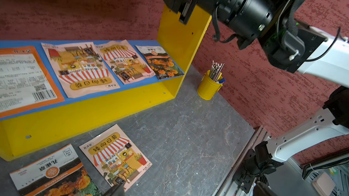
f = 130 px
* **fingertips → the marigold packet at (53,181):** 39.4 cm.
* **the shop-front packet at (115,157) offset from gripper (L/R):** 21.2 cm left.
